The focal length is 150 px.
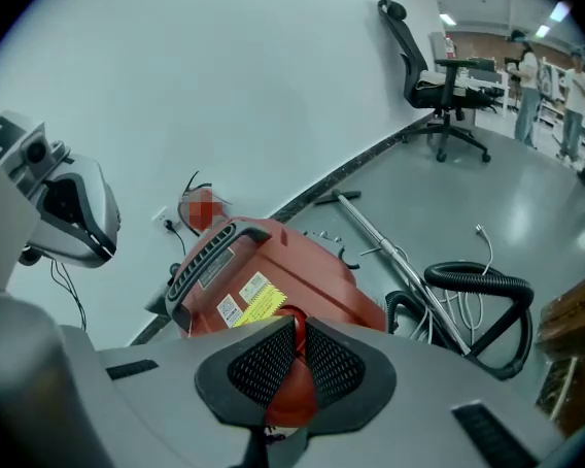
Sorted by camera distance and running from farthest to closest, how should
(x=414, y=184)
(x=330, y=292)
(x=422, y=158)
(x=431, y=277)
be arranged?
1. (x=422, y=158)
2. (x=414, y=184)
3. (x=431, y=277)
4. (x=330, y=292)

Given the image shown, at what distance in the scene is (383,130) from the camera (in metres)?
0.902

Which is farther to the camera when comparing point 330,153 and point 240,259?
point 330,153

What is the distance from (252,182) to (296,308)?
0.644 m

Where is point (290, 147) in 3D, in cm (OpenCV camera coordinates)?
(-0.9, -40.2, 67.8)

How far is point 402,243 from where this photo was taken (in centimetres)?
53.4

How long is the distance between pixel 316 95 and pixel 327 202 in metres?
0.552

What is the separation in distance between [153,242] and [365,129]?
1.291 meters

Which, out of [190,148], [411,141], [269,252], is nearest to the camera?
[269,252]

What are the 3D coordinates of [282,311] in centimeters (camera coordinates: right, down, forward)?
(-0.9, 6.9, 12.8)

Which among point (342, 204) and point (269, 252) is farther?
point (342, 204)

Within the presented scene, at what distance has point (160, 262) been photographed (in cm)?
59.3

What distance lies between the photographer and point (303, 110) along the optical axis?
0.612m

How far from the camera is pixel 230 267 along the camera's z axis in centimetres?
17.2

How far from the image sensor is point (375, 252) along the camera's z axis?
564mm

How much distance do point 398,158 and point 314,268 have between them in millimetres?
1178

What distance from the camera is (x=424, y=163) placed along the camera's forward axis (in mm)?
771

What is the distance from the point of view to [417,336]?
0.331 m

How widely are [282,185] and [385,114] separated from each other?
3.034 feet

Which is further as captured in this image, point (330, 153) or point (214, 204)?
point (330, 153)

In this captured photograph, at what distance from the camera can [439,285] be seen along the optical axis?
260mm

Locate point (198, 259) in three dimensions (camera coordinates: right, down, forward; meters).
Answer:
(-0.098, 0.026, 0.147)
